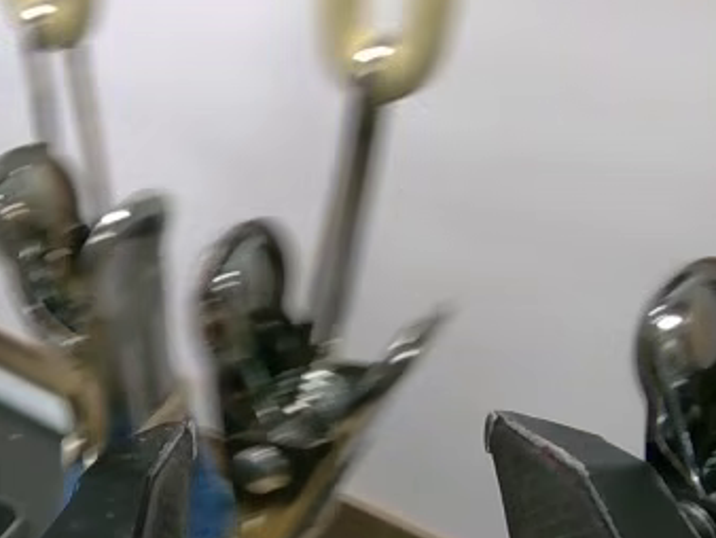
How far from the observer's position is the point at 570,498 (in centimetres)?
8.1

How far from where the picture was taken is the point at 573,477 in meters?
0.08

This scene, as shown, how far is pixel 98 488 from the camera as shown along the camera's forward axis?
0.08 meters

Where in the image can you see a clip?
(289, 422)

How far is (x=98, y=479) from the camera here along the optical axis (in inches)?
3.14

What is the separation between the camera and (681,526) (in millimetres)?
73

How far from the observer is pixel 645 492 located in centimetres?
7.7

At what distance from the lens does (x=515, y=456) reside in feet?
0.33
